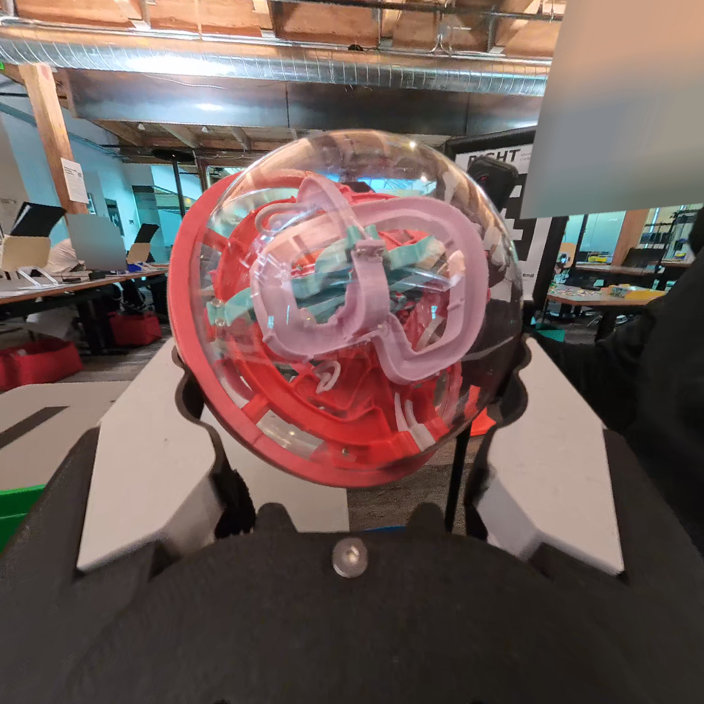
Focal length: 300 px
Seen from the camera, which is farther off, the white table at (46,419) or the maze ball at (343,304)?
The white table.
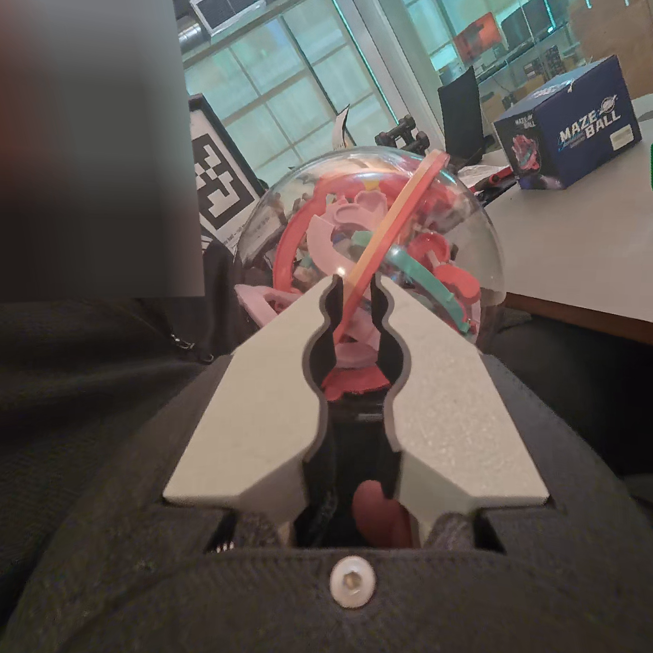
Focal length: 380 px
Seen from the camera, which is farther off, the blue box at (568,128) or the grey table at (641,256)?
The blue box.
